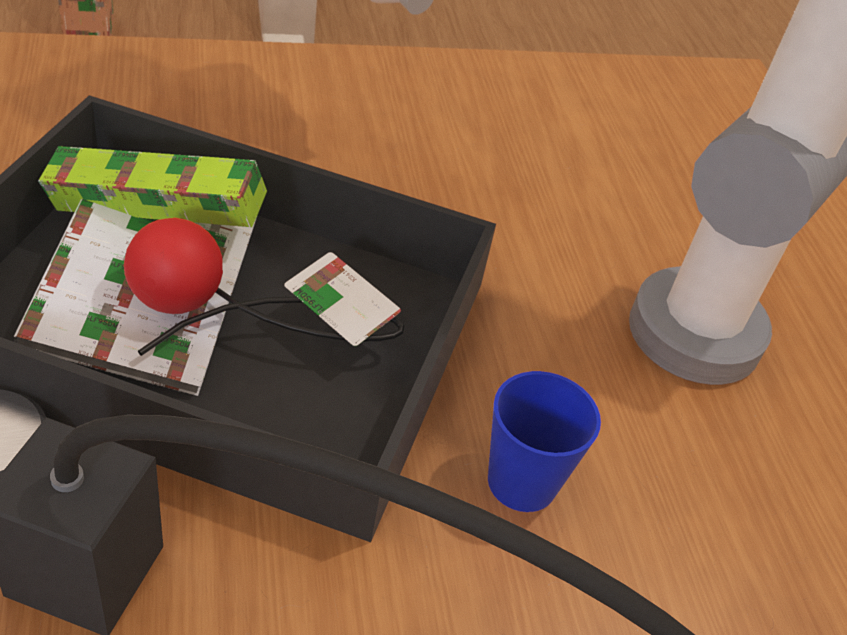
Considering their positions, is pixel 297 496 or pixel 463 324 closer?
pixel 297 496

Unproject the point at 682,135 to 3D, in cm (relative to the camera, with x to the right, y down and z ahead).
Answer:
(30.3, -21.3, 115.2)

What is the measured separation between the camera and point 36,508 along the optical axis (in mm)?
573

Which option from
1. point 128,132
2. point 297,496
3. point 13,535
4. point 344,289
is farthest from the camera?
point 128,132

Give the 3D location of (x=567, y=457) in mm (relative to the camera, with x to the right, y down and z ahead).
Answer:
(100, 97, 685)

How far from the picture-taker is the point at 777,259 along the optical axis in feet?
2.656

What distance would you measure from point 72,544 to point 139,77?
25.99 inches

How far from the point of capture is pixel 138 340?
77.5cm

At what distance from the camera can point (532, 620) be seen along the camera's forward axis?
2.252 ft

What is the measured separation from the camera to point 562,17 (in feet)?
10.129

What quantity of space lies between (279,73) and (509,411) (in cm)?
56.7

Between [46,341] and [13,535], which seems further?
[46,341]

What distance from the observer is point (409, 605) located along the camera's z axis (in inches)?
26.82

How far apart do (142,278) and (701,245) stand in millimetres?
452

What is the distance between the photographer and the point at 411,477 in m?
0.757

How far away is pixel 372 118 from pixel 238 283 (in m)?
0.307

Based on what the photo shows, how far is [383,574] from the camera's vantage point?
69.5 cm
